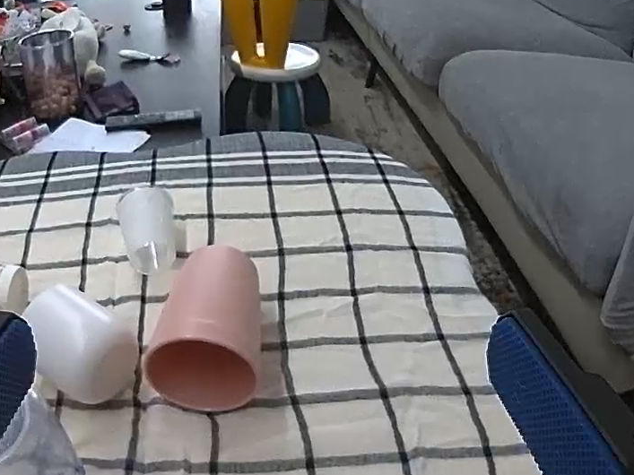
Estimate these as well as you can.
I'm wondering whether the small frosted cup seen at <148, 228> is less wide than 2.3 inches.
yep
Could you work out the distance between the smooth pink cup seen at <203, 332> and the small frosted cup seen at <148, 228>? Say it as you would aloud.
six inches
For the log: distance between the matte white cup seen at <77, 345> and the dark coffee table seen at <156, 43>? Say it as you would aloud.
forty-one inches
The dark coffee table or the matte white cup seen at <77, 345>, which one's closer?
the matte white cup
